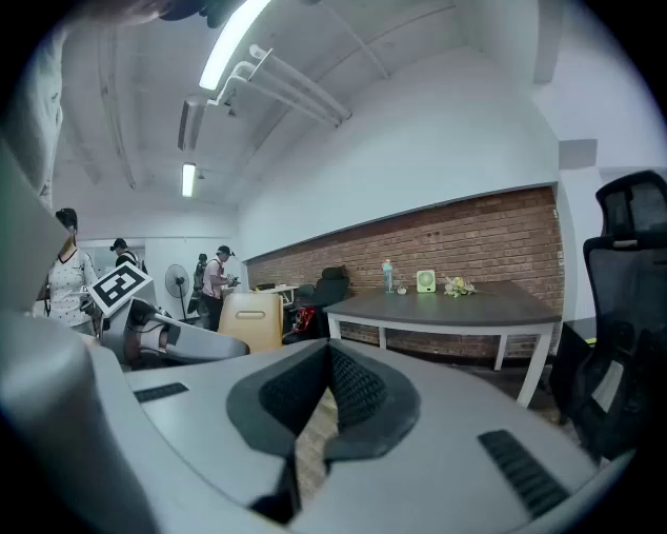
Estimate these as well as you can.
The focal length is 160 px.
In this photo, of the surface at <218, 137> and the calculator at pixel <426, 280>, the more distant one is the surface at <218, 137>.
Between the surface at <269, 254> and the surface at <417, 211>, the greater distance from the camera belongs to the surface at <269, 254>.
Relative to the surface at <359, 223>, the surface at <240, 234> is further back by 2.57 meters.
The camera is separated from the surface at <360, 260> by 1.76 meters.
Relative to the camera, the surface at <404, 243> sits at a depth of 1.42 meters.
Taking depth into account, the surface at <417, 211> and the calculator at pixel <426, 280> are 0.65 meters apart.
